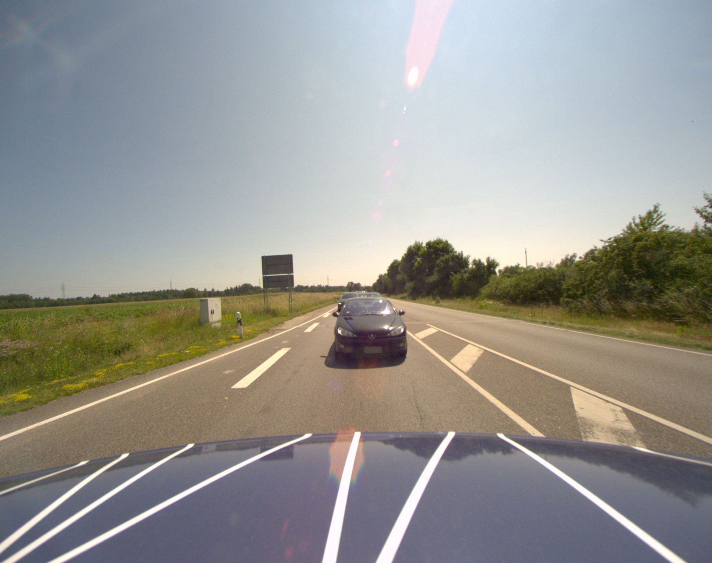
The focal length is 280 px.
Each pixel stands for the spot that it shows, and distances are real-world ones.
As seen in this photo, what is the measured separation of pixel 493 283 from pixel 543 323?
14.4 metres

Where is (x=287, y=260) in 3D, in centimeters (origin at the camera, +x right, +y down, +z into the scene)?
(-497, -149, 2038)

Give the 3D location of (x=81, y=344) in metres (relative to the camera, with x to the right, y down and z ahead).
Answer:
(-8.64, 1.97, 8.72)

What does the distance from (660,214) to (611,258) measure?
11383 mm

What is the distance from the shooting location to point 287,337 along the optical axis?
34.4 feet

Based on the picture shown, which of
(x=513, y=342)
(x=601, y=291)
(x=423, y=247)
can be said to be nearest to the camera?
(x=513, y=342)

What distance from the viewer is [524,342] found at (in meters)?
8.30

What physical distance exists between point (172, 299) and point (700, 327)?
3121 inches

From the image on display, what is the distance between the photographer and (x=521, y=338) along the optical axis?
8.71 m

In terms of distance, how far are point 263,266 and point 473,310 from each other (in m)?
15.7

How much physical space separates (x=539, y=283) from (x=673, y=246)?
21.9ft

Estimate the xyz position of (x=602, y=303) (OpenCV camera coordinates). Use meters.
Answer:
(12.01, 1.11, 13.41)

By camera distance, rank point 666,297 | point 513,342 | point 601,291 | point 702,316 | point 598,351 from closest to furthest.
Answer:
point 598,351
point 513,342
point 702,316
point 666,297
point 601,291

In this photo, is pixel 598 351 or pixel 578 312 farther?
pixel 578 312

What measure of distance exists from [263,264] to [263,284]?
4.87ft

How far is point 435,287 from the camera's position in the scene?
43.7m

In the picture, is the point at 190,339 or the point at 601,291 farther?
the point at 601,291

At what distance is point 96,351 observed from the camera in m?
8.48

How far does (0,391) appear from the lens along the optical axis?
517 centimetres

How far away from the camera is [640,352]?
21.8 ft

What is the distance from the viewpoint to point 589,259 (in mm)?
15820

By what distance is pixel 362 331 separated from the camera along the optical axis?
5.96m
